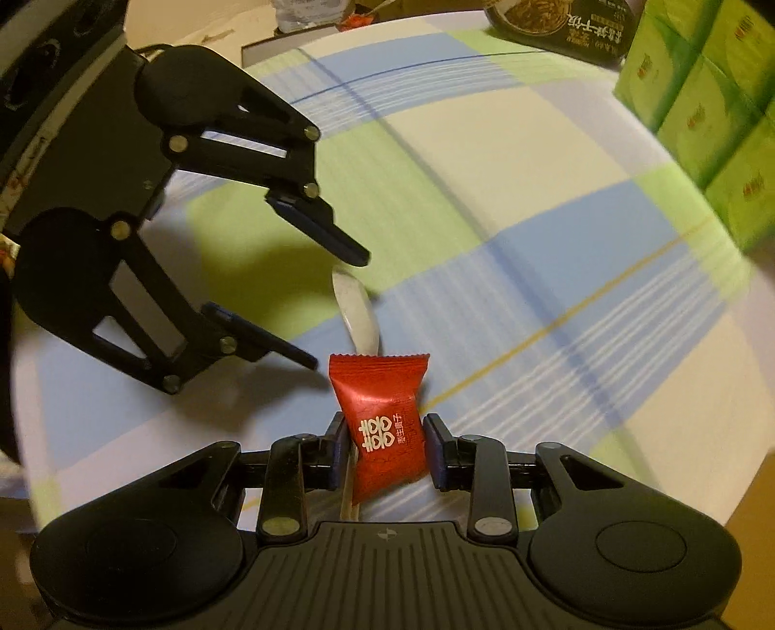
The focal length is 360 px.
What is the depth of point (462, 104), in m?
0.268
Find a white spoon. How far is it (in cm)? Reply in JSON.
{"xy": [356, 315], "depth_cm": 17.9}
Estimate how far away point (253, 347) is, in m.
0.149
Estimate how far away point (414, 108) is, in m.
0.265
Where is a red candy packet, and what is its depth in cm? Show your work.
Position in the image: (380, 421)
Edges: (379, 357), (379, 491)
Size in pixels = 491 − 357 = 134 px
True size ≈ 5.3 cm
Depth = focal length × true size ÷ size in pixels = 360 × 5.3 ÷ 134 = 14.2 cm
